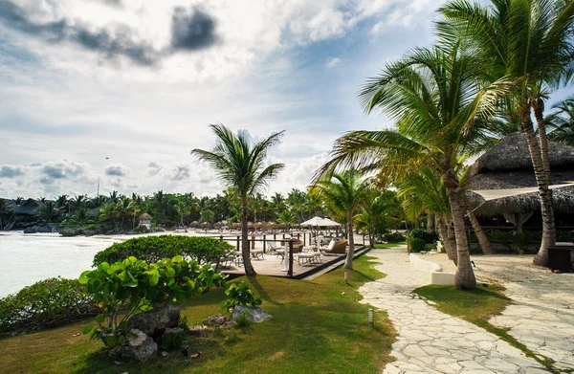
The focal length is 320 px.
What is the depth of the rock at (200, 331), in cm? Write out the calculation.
Edges: (188, 329), (212, 331)
True size ≈ 37.3 cm
Apparent size = √((212 - 188)² + (331 - 329)²) = 24 px
Distance = focal length × true size / apparent size = 320 × 37.3 / 24 = 497.3 cm
